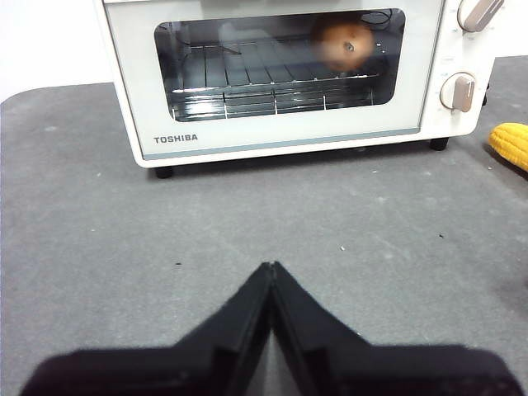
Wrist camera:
the oven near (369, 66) L/R of the gripper - right
Image vertical correction to aim the gripper at the oven - up
fingertips → the yellow corn cob - 15.2 inches
